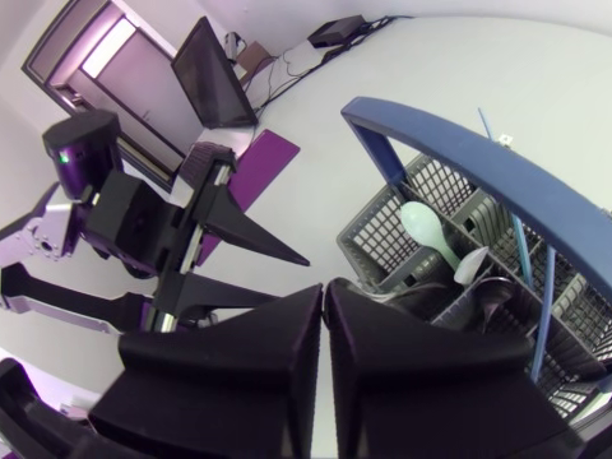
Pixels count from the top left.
Of the blue handle @ (546, 203) and pixel (443, 142), nearest the camera position is the blue handle @ (546, 203).
For pixel (117, 36) versus pixel (244, 264), closer to the camera is pixel (244, 264).
Looking through the camera, pixel (181, 31) is about 76.4 inches away.
Pixel (212, 439) has a depth from the camera of 1.3 inches.
